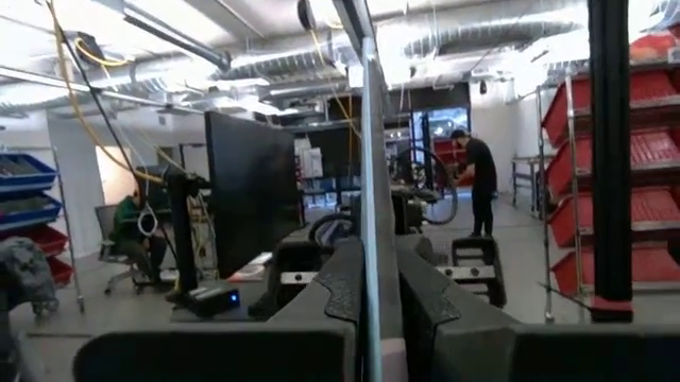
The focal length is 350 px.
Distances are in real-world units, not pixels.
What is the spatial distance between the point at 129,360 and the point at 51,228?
425.1 cm

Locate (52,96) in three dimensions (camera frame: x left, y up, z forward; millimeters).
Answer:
(3504, 1187, 4103)

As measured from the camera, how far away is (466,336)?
46mm

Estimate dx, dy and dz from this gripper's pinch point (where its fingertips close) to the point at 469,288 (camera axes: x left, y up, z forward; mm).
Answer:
(-89, -55, 161)

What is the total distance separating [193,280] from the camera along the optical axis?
1.02m

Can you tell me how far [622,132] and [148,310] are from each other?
156.59 inches

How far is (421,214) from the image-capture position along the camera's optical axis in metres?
0.32

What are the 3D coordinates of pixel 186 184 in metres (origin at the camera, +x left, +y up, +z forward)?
(0.462, 0.030, 1.012)

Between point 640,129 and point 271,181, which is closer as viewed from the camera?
point 271,181

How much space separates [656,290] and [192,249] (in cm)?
236.4

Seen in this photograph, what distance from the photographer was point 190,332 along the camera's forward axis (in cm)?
3.4

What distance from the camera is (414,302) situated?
67 mm

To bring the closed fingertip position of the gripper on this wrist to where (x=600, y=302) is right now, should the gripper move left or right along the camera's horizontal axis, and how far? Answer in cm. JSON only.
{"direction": "right", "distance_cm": 34.8}

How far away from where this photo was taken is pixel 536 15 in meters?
3.69

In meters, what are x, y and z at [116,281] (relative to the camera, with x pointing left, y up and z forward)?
(2.762, -1.068, 4.151)

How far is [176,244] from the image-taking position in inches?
39.90

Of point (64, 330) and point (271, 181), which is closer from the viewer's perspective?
point (271, 181)

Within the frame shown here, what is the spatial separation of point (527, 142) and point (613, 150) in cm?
524.8

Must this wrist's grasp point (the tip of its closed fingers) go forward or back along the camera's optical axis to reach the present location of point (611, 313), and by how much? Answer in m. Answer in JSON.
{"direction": "forward", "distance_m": 0.355}

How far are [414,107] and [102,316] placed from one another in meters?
4.50

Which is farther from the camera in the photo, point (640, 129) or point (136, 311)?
point (136, 311)

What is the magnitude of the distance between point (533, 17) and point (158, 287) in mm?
5219

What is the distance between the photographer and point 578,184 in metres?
1.85

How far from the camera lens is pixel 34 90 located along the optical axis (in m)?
4.04

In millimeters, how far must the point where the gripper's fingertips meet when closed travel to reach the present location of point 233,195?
836

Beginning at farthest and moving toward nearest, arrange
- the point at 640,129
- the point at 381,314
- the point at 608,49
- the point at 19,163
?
1. the point at 19,163
2. the point at 640,129
3. the point at 608,49
4. the point at 381,314

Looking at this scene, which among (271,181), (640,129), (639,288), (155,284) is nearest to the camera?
(271,181)
